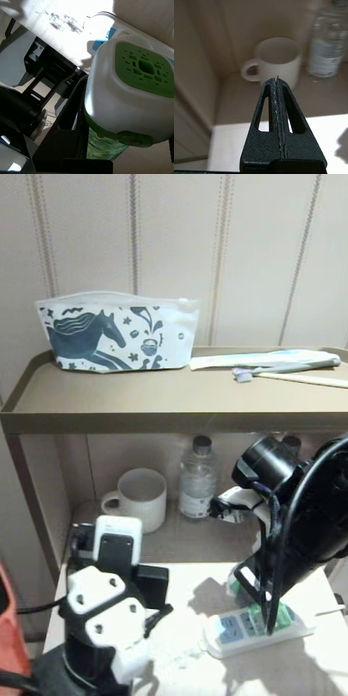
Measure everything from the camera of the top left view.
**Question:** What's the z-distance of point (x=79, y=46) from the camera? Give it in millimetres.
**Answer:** 249 mm

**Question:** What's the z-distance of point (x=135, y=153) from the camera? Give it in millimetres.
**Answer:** 1381 mm

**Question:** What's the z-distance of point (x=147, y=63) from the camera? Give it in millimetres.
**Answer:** 86 mm

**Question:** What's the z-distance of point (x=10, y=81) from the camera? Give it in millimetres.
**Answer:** 966 mm

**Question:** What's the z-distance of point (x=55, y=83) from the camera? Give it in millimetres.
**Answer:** 858 mm

